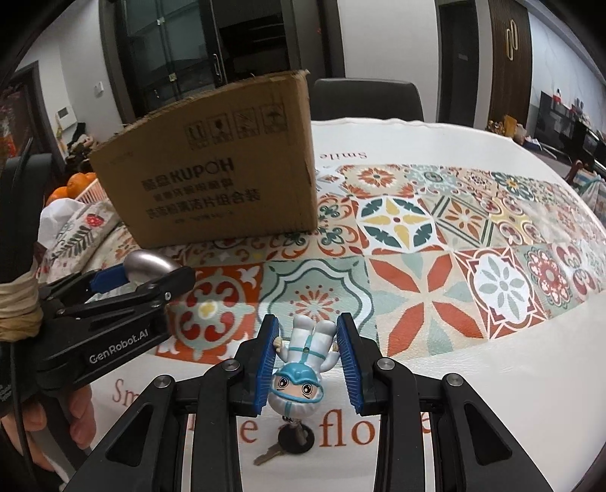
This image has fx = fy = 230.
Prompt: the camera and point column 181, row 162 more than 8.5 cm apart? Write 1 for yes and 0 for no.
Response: 1

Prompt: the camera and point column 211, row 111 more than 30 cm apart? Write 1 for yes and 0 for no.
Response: 0

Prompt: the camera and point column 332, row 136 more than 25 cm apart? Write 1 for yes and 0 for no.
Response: 1

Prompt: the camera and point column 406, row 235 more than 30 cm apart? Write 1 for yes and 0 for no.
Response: 0

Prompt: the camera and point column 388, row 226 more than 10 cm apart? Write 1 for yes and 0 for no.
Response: 1

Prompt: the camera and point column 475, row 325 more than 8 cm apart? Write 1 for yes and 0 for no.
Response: 1

